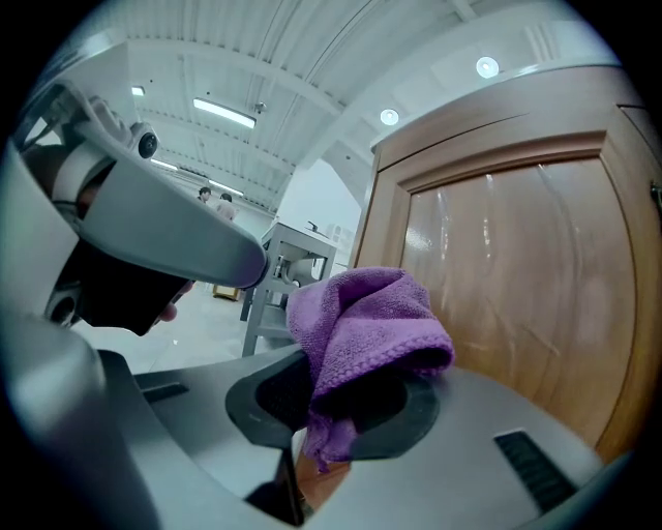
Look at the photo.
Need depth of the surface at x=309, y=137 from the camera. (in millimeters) Estimated at 2311mm.
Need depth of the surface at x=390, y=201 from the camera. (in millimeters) Estimated at 160mm.
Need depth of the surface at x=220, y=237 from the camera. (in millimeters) Estimated at 55mm.
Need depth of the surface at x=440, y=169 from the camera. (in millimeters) Estimated at 115mm.
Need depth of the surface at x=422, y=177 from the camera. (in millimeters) Estimated at 131mm.
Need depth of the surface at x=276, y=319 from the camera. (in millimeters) Estimated at 1055mm.
